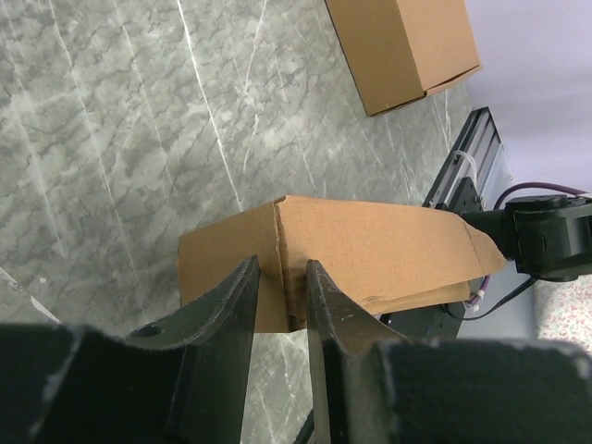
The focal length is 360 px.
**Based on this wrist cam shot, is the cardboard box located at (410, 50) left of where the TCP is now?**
No.

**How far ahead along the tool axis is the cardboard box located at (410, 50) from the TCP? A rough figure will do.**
9 inches or so.

